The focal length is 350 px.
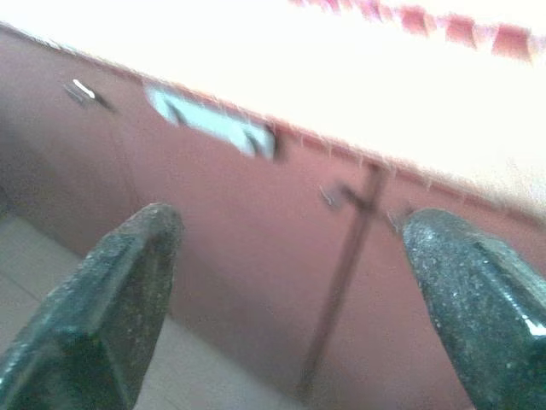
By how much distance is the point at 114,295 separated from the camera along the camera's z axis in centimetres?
6.1

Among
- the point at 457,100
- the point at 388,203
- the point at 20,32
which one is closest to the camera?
the point at 457,100

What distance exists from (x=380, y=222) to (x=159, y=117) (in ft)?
0.836

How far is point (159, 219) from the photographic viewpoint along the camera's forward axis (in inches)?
3.37

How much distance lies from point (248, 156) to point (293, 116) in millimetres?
120

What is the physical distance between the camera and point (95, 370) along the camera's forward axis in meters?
0.057

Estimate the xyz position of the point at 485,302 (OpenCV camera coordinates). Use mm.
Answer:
(40, 20, 66)

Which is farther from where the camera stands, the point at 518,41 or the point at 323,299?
the point at 323,299

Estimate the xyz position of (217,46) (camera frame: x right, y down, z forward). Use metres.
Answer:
(-0.036, -0.097, 0.218)

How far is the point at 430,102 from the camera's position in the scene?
6.56 inches

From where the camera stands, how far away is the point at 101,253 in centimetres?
6.8

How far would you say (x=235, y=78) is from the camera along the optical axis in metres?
0.226

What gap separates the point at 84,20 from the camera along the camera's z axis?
0.904 feet

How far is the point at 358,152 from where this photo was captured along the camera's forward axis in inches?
8.43

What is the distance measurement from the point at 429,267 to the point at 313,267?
1.024ft

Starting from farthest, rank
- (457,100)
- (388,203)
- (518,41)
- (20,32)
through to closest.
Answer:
1. (20,32)
2. (388,203)
3. (457,100)
4. (518,41)

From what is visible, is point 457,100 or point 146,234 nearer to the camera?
point 146,234

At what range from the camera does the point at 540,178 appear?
160 millimetres

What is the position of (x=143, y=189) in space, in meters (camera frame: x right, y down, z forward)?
(-0.192, -0.015, 0.504)

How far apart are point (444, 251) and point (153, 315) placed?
0.068 meters

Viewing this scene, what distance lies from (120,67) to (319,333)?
0.407 m

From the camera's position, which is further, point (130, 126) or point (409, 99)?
point (130, 126)

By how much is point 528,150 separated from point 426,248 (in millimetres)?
109
